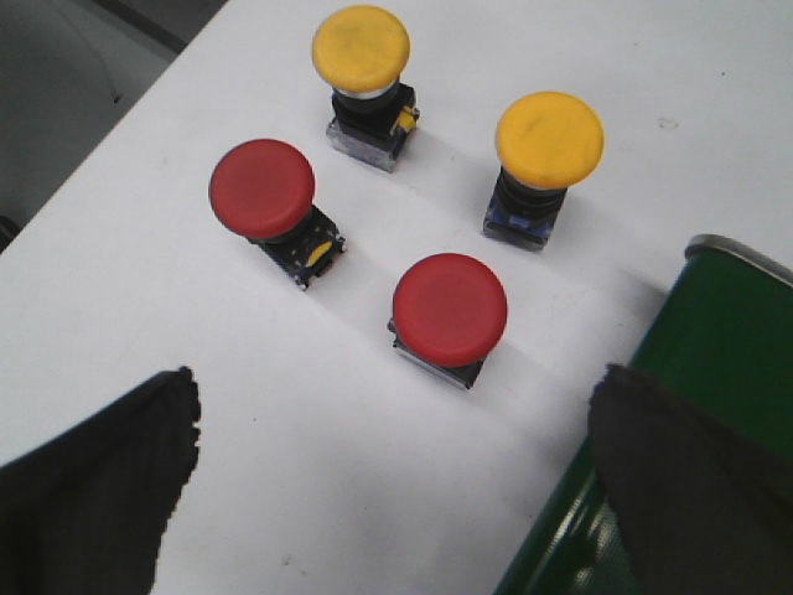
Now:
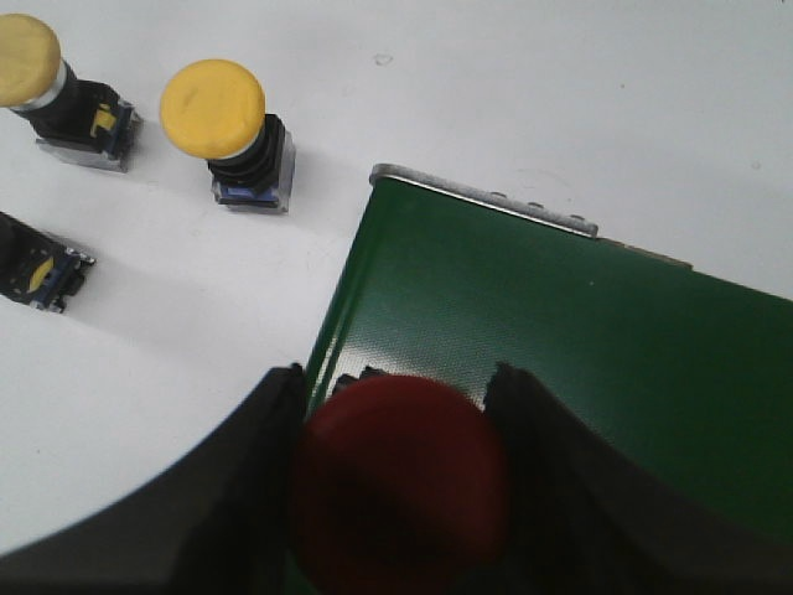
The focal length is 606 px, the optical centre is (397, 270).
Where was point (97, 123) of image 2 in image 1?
[398, 123]
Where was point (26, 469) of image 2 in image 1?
[239, 431]
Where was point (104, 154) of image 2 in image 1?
[388, 152]
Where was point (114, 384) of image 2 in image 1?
[340, 373]
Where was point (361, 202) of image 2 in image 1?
[619, 260]
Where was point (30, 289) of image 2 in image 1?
[307, 264]
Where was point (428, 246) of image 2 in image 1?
[754, 333]
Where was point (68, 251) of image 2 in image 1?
[337, 236]
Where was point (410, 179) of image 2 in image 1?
[746, 259]
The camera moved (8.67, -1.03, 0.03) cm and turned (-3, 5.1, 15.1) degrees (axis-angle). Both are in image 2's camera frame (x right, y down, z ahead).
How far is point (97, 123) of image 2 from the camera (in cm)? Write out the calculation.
Same point in image 1: (398, 123)
Lens distortion: small
Without the rotation = (398, 123) rotated by (3, -5.1, -15.1) degrees = (301, 100)
Shift in x = 301 - 97 = 204 px
Pixels from centre = 301 - 397 = -96 px
Depth = (focal length · move right - pixels from centre · move ahead) / shift = (606 · 8.67 - (-96) · 0.03) / 204 = (5254.02 - (-2.88)) / 204 = 5256.9 / 204 = 25.8 cm
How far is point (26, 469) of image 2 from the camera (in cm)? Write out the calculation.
Same point in image 1: (239, 431)
Lens distortion: small
Without the rotation = (239, 431) rotated by (3, -5.1, -15.1) degrees = (228, 444)
Shift in x = 228 - 26 = 202 px
Pixels from centre = 228 - 397 = -169 px
Depth = (focal length · move right - pixels from centre · move ahead) / shift = (606 · 8.67 - (-169) · 0.03) / 202 = (5254.02 - (-5.07)) / 202 = 5259.09 / 202 = 26.0 cm
